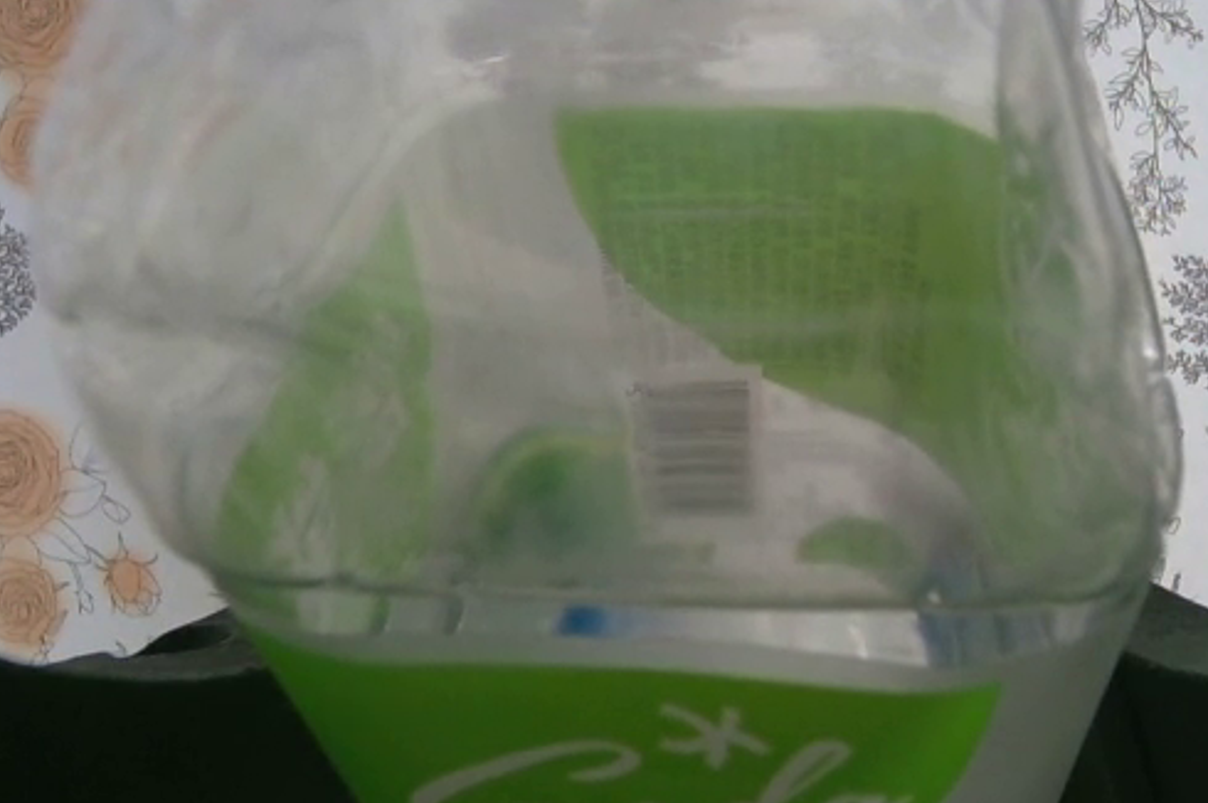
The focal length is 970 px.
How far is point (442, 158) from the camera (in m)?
0.30
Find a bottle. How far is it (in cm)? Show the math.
Position in the image: (496, 102)
Endpoints: (60, 337), (1157, 337)
Apparent span = 1157 − 60 = 1097 px
Real span ≈ 34.8 cm
Depth = focal length × real span ÷ apparent span = 970 × 34.8 ÷ 1097 = 30.8 cm
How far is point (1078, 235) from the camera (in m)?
0.28
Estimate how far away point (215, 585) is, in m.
0.31
